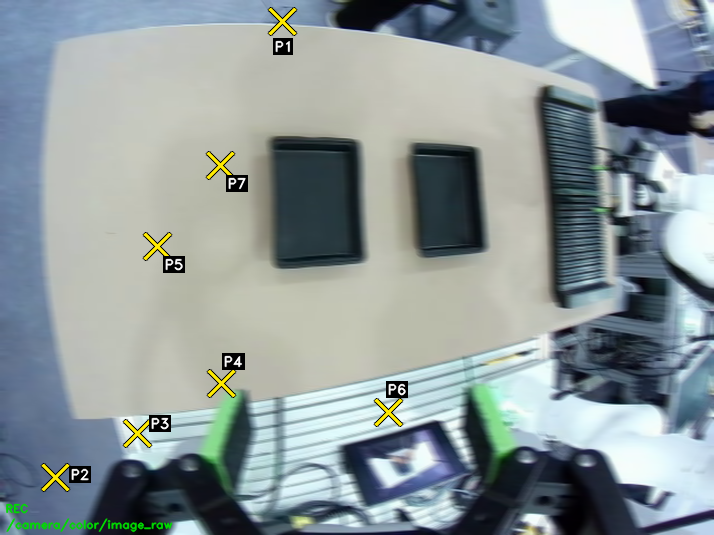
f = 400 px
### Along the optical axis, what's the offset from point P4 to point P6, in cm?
26.4

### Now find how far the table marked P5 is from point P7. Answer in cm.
14.8

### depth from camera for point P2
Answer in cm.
114.2

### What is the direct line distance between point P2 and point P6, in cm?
144.5

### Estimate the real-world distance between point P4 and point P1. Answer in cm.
143.9

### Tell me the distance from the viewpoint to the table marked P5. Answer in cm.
52.2

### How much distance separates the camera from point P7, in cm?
54.7

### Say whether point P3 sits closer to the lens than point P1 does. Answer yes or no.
yes

